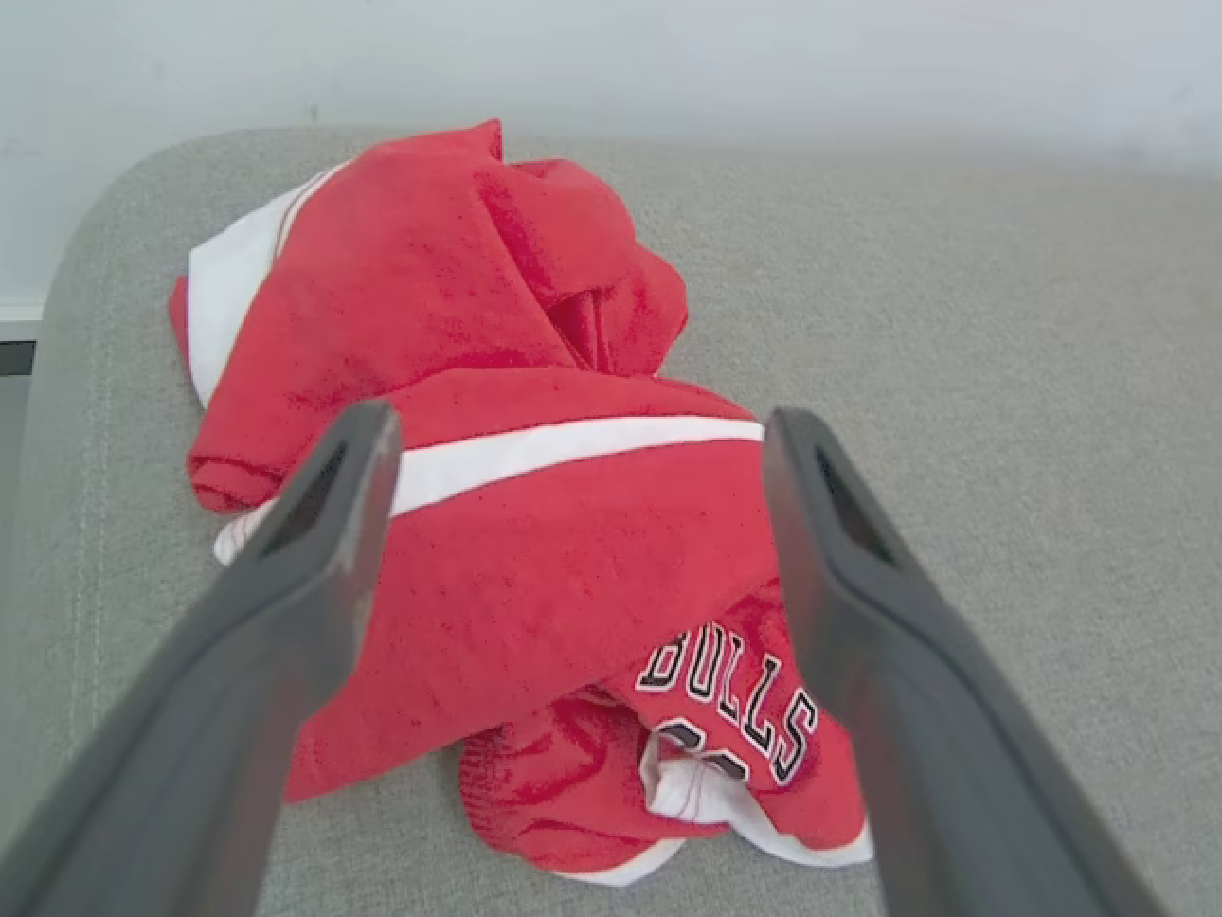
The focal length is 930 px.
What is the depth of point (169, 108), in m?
0.561
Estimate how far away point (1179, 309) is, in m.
0.527
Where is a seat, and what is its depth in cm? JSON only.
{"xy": [1183, 467], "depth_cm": 43.3}
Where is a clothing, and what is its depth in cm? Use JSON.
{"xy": [518, 523], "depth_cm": 21.4}
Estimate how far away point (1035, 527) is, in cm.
38.4
